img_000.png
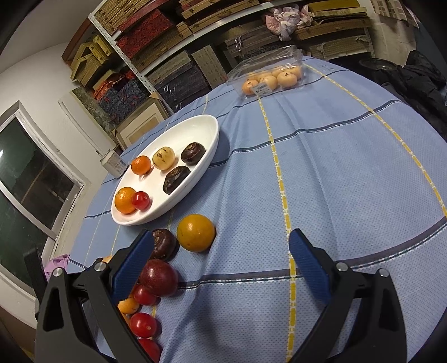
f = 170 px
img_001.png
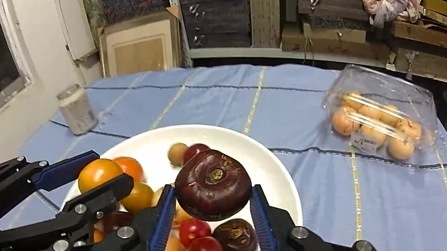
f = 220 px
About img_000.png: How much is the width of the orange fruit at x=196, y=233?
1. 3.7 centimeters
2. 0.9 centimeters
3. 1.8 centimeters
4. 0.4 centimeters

1

